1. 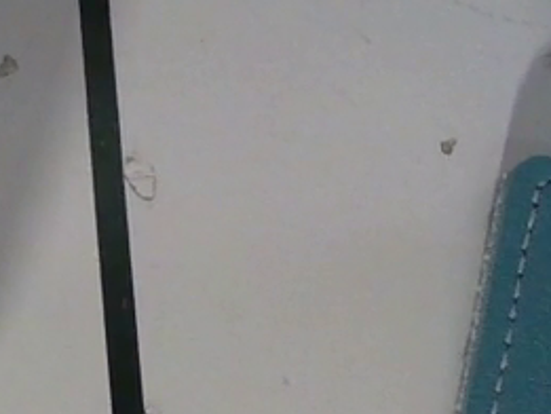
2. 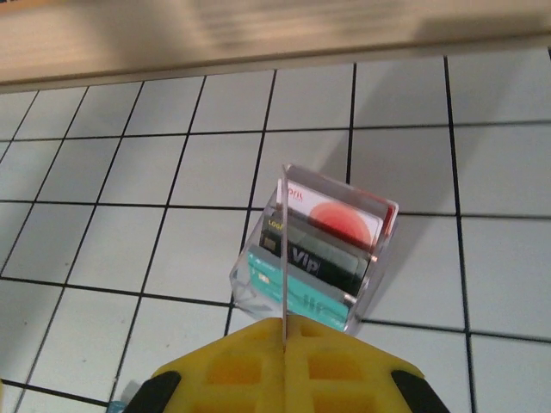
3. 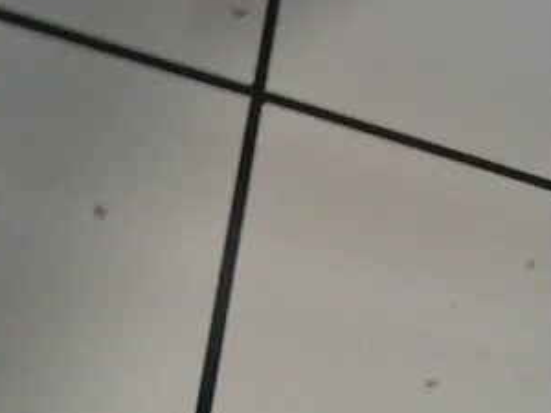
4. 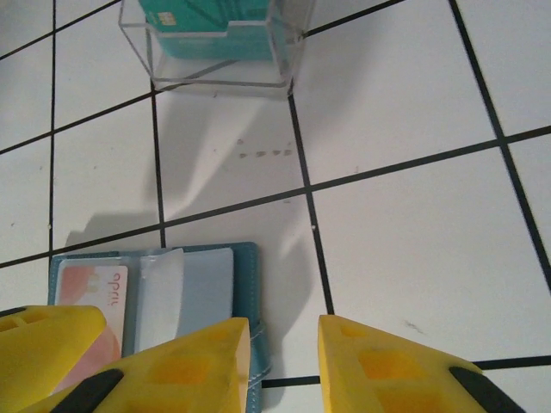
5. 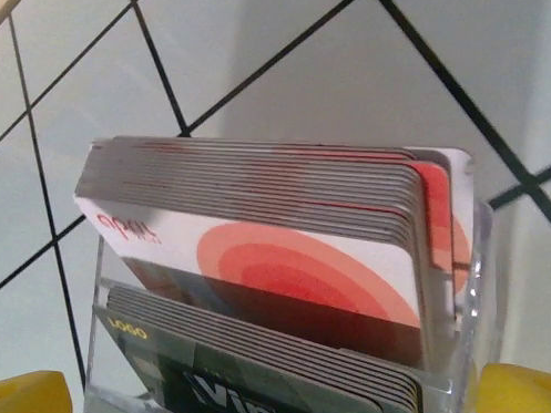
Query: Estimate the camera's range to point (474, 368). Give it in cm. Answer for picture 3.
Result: 19.0
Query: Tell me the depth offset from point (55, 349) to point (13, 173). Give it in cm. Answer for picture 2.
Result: 13.1
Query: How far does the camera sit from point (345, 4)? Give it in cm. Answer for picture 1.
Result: 11.5
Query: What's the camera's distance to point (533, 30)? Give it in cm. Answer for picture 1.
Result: 11.7
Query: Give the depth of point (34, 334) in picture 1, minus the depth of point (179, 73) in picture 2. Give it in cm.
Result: -38.1
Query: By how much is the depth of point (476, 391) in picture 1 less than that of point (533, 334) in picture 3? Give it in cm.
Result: 9.4
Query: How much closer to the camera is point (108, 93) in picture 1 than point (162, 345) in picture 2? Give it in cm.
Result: 21.1
